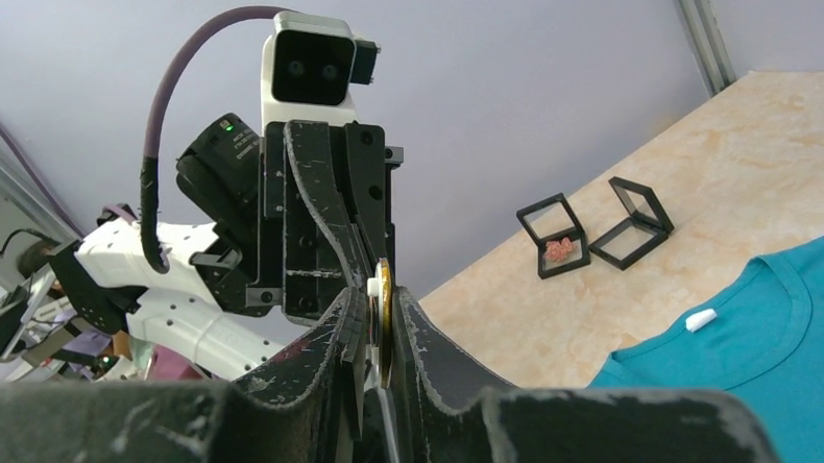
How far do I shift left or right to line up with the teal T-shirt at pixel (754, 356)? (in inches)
12.3 inches to the right
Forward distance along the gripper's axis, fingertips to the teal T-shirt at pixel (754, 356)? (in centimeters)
about 8.2 centimeters
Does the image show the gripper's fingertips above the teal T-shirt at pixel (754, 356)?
yes
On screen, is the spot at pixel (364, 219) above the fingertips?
yes
